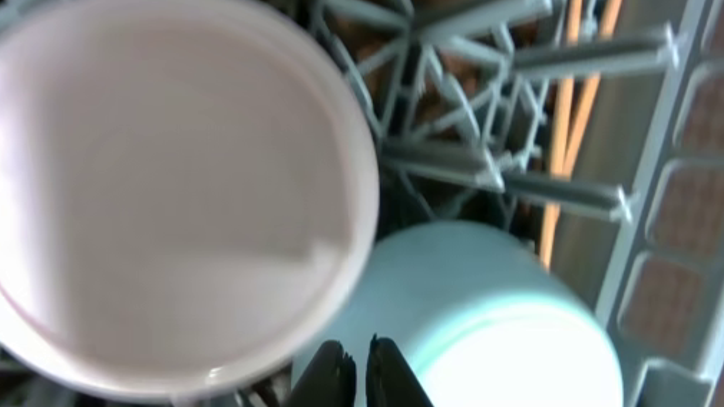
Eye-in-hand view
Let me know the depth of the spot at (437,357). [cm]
13.4

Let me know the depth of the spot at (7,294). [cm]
9.6

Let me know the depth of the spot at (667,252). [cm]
18.8

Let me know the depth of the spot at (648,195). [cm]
20.0

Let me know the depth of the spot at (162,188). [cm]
10.4

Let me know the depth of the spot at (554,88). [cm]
22.7

